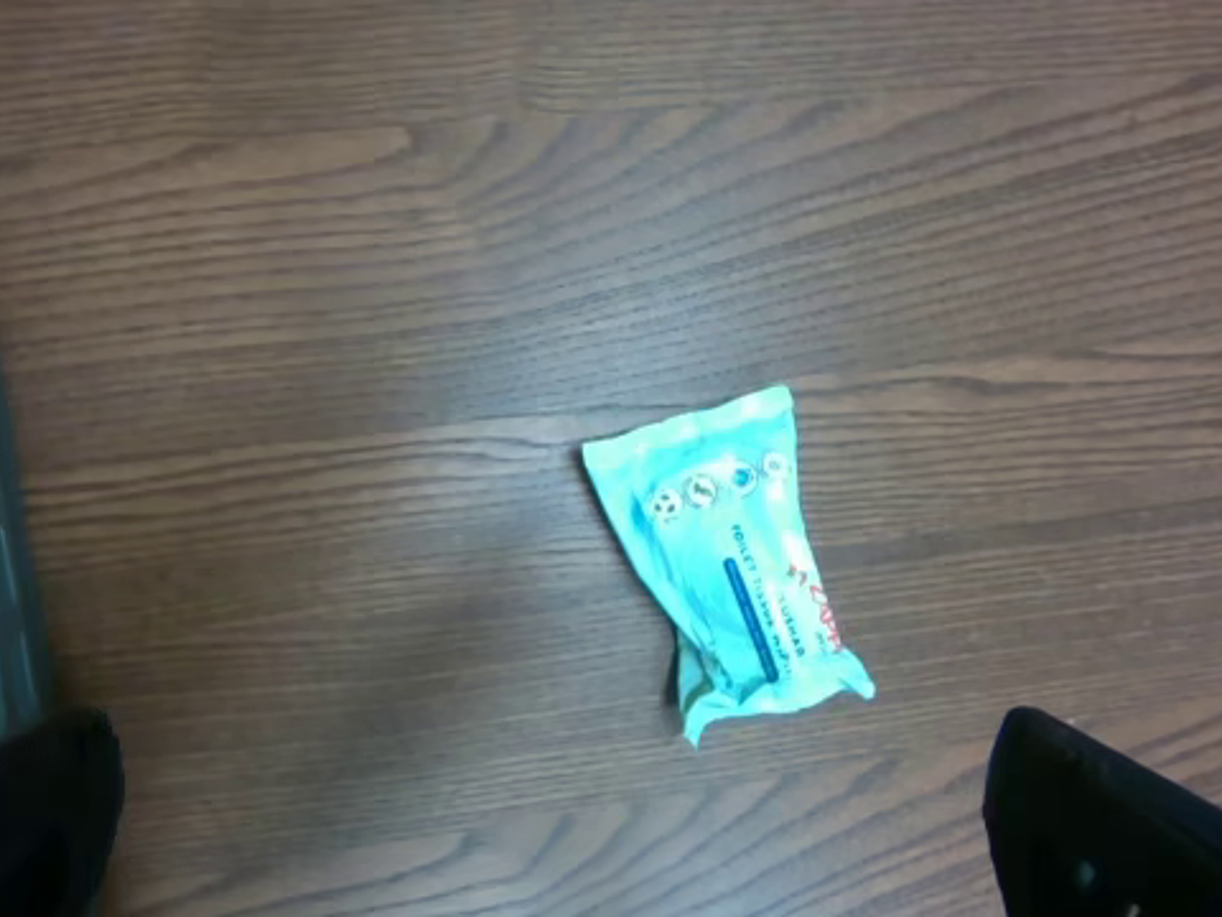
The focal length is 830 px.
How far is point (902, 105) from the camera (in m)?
0.360
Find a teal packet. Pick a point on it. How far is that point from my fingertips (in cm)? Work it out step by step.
Where the fingertips would meet: pixel (533, 753), depth ~ 9.5 cm
Teal packet: pixel (693, 475), depth ~ 32.6 cm
Ahead = object depth - fingertip depth = 32.6 - 9.5 = 23.1 cm
Right of the fingertips ~ 6.1 cm
Down from the fingertips ~ -2.8 cm
Straight-line distance = sqrt(ahead**2 + right**2 + down**2) = sqrt(23.1**2 + 6.1**2 + (-2.8)**2) = 24.1 cm
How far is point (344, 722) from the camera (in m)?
0.326
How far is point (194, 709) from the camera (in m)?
0.319
